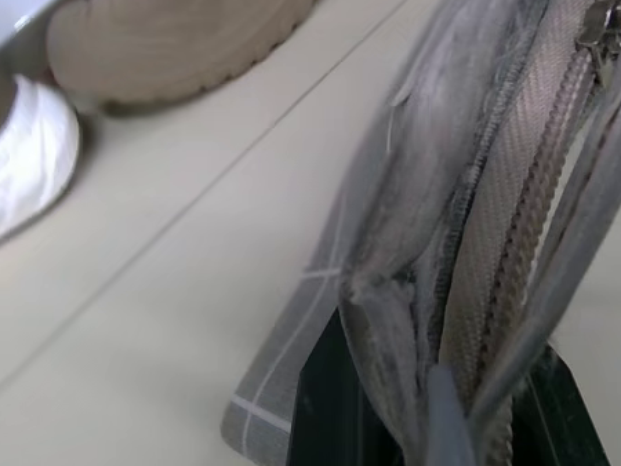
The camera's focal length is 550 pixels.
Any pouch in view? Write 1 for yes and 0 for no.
1

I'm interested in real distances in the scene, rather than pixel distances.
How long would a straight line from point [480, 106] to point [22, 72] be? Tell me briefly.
roughly 313 millimetres

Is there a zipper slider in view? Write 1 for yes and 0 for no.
1

